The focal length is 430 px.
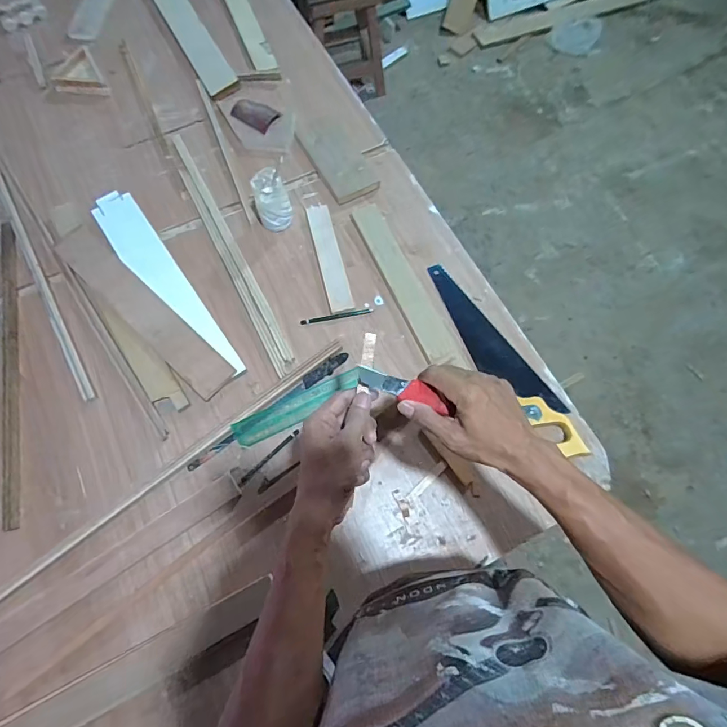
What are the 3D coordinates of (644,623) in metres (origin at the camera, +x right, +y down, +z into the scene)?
(0.231, 0.213, 0.355)

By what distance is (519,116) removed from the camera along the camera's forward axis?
6.257 ft

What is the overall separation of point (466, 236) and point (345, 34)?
40.61 inches

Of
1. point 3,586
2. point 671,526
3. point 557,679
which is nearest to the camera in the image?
point 557,679

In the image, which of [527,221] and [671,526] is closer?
[671,526]

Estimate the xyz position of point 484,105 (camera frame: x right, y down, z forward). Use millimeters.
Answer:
(551, -1170, 1961)

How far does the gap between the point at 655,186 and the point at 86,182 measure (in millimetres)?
1961

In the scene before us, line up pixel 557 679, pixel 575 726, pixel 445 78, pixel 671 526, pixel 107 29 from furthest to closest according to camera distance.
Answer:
1. pixel 445 78
2. pixel 671 526
3. pixel 107 29
4. pixel 557 679
5. pixel 575 726

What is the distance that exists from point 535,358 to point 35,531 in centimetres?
84.0

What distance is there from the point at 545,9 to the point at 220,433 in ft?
8.093

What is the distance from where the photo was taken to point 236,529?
658 millimetres

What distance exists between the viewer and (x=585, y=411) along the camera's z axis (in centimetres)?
158.6

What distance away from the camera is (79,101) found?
3.048ft

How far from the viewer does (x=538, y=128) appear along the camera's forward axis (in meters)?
1.779

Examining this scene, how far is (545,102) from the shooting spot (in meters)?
1.892

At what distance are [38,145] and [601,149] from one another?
1.897 m

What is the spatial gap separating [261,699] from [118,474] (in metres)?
0.484

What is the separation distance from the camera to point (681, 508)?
1.404 m

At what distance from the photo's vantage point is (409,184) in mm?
872

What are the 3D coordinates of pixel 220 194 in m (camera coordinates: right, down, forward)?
(-0.286, -0.339, 0.865)

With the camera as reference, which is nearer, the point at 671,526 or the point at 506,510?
the point at 506,510

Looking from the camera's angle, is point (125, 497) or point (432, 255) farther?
point (432, 255)

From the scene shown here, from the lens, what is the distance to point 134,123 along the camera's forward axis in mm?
917
